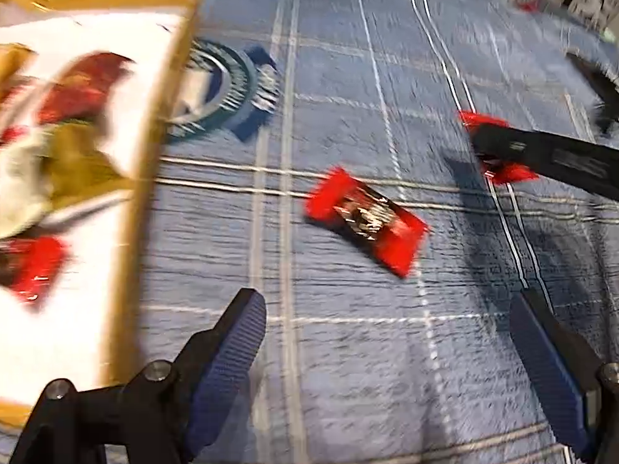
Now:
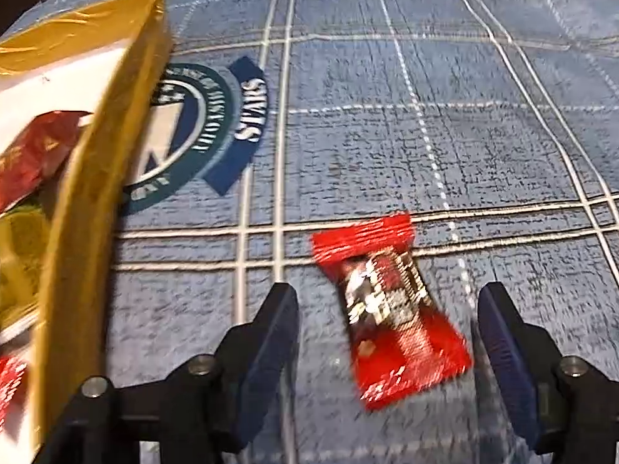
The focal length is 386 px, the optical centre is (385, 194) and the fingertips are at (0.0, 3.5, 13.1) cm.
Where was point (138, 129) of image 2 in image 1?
[176, 83]
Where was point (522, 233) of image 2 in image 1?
[447, 203]
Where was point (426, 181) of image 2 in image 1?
[387, 159]
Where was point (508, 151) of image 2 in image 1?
[444, 150]
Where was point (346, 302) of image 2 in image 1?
[334, 222]
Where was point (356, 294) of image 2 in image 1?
[339, 218]
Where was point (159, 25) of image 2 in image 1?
[197, 6]
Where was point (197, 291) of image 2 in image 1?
[224, 203]
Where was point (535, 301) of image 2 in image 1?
[452, 245]
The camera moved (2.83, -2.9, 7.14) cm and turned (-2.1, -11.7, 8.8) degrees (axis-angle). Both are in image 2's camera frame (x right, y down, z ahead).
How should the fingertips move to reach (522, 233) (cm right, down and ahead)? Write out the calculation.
In image 1: (447, 203)
Lens distortion: small
Without the rotation = (447, 203) rotated by (2.1, 11.7, -8.8) degrees = (531, 173)
Parallax in y = 173 − 233 = -60 px
Pixels from centre = 173 − 194 = -21 px
Depth = (focal length × move down − pixels from centre × move ahead) / parallax = (386 × (-2.9) − (-21) × 7.14) / (-60) = (-1119.4 − (-149.94)) / (-60) = -969.46 / (-60) = 16.2 cm
Right of the camera ≈ 6.1 cm
Down from the camera ≈ 1.7 cm
From the fingertips = (right, down, depth) − fingertips = (6.1, 1.7, 16.2) − (0.0, 3.5, 13.1) = (6.1, -1.8, 3.1) cm
Between the fingers? no
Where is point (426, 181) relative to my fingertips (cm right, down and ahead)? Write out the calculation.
In image 1: (387, 159)
Lens distortion: small
Without the rotation = (387, 159) rotated by (2.1, 11.7, -8.8) degrees = (460, 138)
Parallax in y = 138 − 181 = -43 px
Pixels from centre = 138 − 194 = -56 px
Depth = (focal length × move down − pixels from centre × move ahead) / parallax = (386 × (-2.9) − (-56) × 7.14) / (-43) = (-1119.4 − (-399.84)) / (-43) = -719.56 / (-43) = 16.7 cm
Right of the camera = (x − centre x) × depth / focal length = (426 − 385) × 16.7 / 386 = 1.8 cm
Down from the camera = (y − centre y) × depth / focal length = (181 − 194) × 16.7 / 386 = -0.6 cm
From the fingertips = (right, down, depth) − fingertips = (1.8, -0.6, 16.7) − (0.0, 3.5, 13.1) = (1.8, -4.1, 3.6) cm
Between the fingers? no
